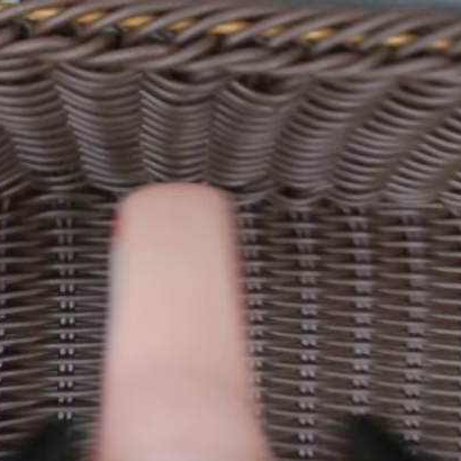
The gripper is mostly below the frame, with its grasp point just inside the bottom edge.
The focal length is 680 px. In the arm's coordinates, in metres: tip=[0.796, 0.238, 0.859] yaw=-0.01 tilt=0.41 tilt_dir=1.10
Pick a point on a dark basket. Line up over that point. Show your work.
Dark basket: at (369, 255)
Where the gripper would land: (133, 346)
Error right in the picture ≈ 0.085 m
Error up in the picture ≈ 0.031 m
Picture right, in the arm's axes = (cos(yaw), sin(yaw)) = (cos(-0.01), sin(-0.01)) = (1.000, -0.010)
Picture up, in the arm's axes = (-sin(yaw), cos(yaw)) = (0.010, 1.000)
Move = error right × picture right + error up × picture up = 0.085 × (1.000, -0.010) + 0.031 × (0.010, 1.000) = (0.085, 0.030) m
Goal = tip + move = (0.796, 0.238) + (0.085, 0.030) = (0.881, 0.268) m
Distance to move = √(0.085² + 0.030²) = 0.090 m
Lined up to begin with (within 0.02 m)? 0.090 ≥ 0.02, so no
